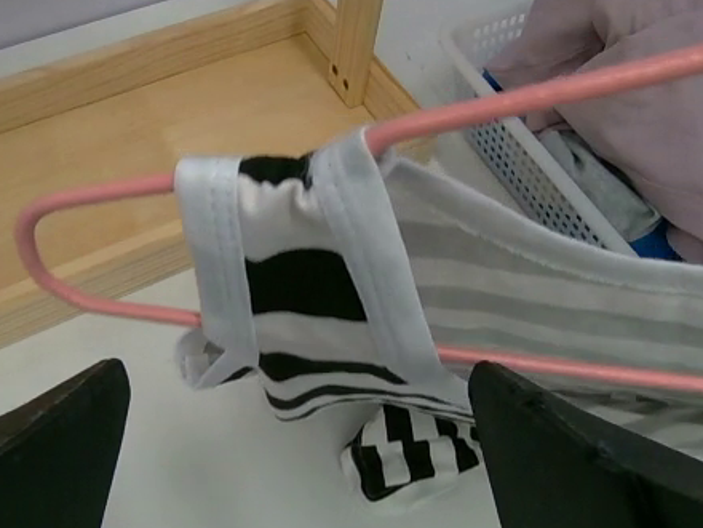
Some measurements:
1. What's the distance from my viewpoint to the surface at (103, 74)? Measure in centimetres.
About 60.1 cm
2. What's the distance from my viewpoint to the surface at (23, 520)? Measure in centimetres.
About 9.0 cm
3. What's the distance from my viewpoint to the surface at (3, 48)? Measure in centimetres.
About 65.6 cm
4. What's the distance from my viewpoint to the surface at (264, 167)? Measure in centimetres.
About 15.9 cm
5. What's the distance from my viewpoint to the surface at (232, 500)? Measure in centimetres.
About 43.1 cm
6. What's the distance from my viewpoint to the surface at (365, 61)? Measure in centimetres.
About 60.3 cm
